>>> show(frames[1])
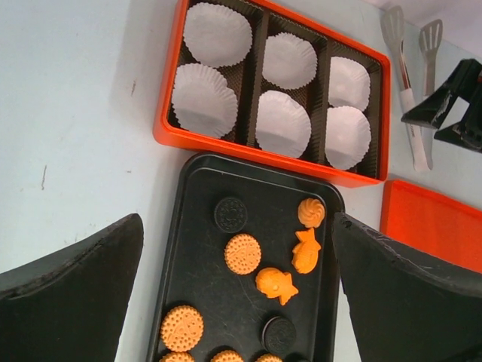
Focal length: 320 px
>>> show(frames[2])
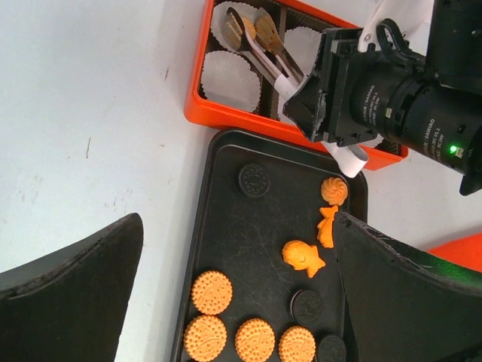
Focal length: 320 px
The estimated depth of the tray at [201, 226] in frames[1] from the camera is 39.2 centimeters.
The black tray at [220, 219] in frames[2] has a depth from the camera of 40.4 centimeters.
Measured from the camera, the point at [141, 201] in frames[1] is 36.7 centimeters away.
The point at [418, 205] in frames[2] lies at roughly 52.6 centimeters from the camera.
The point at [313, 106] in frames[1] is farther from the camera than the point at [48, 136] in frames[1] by 11.9 centimeters.
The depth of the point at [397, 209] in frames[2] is 50.9 centimeters.
